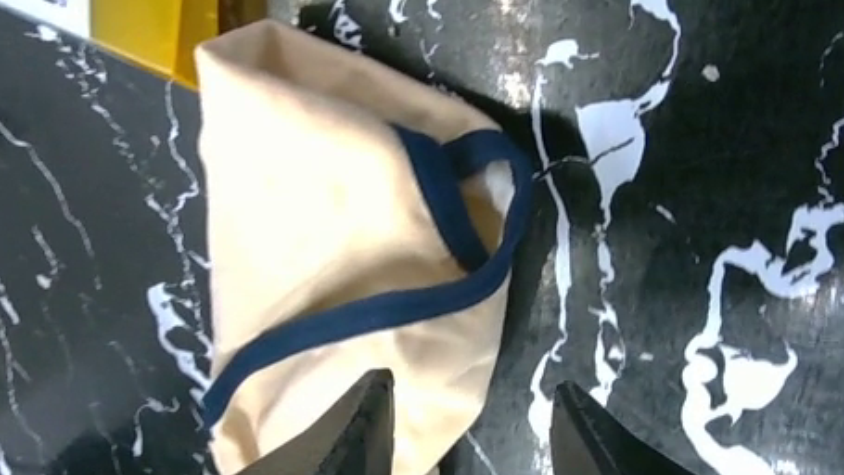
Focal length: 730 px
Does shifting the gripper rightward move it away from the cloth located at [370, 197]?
yes
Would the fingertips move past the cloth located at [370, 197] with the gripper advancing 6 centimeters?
yes
